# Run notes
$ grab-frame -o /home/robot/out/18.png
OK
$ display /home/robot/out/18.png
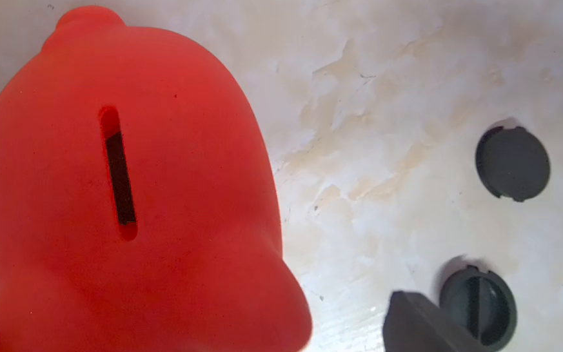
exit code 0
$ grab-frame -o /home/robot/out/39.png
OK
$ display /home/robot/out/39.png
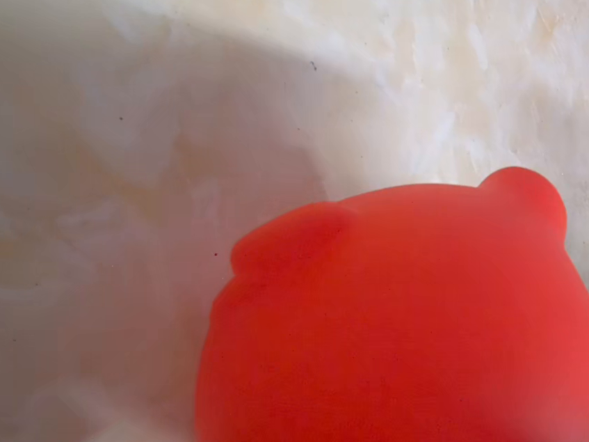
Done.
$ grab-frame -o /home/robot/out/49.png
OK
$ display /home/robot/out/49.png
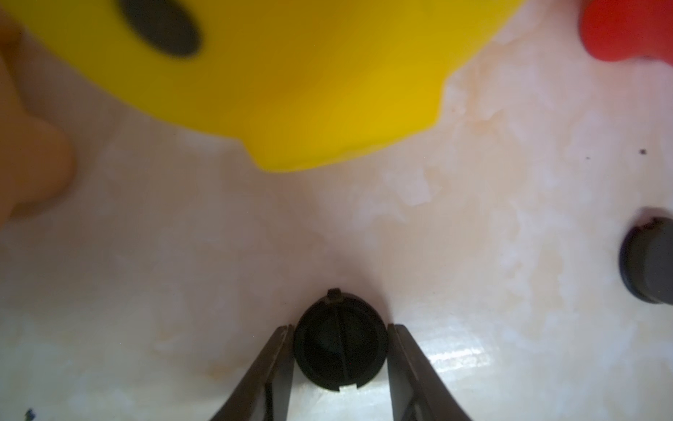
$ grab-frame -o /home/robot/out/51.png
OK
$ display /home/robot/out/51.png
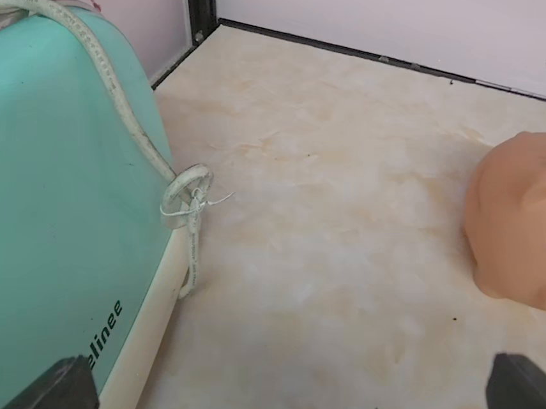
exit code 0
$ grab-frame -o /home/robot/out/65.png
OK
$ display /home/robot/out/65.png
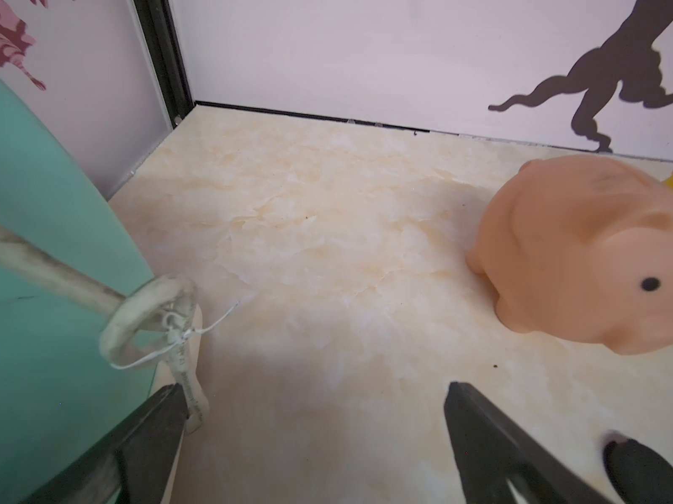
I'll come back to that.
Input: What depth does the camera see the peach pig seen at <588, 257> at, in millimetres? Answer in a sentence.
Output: Relative to the camera, the peach pig seen at <588, 257> sits at a depth of 157 millimeters.
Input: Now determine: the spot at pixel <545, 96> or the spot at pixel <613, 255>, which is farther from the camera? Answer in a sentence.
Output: Of the two, the spot at pixel <545, 96> and the spot at pixel <613, 255>, the farther is the spot at pixel <545, 96>.
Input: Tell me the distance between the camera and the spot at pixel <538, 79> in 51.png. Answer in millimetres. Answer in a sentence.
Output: The distance between the camera and the spot at pixel <538, 79> in 51.png comes out to 509 millimeters.
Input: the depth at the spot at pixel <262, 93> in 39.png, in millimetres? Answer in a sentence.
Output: The camera is separated from the spot at pixel <262, 93> in 39.png by 163 millimeters.
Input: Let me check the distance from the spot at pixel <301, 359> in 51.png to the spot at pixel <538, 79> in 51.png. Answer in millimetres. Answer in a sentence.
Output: Measured point to point, the spot at pixel <301, 359> in 51.png and the spot at pixel <538, 79> in 51.png are 450 millimeters apart.
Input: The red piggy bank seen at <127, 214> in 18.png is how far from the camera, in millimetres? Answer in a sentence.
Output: The estimated depth of the red piggy bank seen at <127, 214> in 18.png from the camera is 109 millimeters.
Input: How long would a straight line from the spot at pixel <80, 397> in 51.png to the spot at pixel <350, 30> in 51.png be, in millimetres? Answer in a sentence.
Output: The distance separating the spot at pixel <80, 397> in 51.png and the spot at pixel <350, 30> in 51.png is roughly 545 millimeters.
